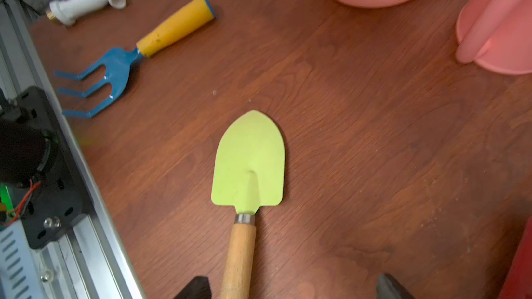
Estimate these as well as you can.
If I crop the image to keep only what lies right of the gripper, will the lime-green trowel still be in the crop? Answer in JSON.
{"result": "no"}
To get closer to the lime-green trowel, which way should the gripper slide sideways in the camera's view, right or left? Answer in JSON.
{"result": "left"}
